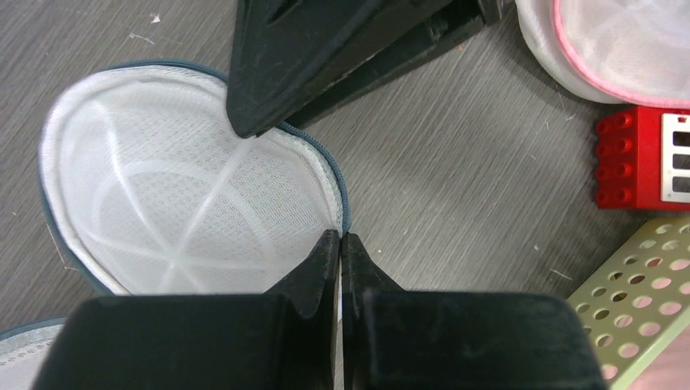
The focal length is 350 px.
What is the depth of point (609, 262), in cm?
23.4
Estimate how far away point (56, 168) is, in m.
0.139
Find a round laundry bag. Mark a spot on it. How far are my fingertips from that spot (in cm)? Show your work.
Where the fingertips would meet: at (338, 239), depth ≈ 14.9 cm
Round laundry bag: at (193, 209), depth ≈ 14.6 cm
Ahead = object depth - fingertip depth = 14.6 - 14.9 = -0.3 cm
Right of the fingertips ≈ -6.1 cm
Down from the fingertips ≈ -1.3 cm
Distance = √(ahead² + right² + down²) = √((-0.3)² + (-6.1)² + (-1.3)²) = 6.2 cm
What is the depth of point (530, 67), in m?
0.248
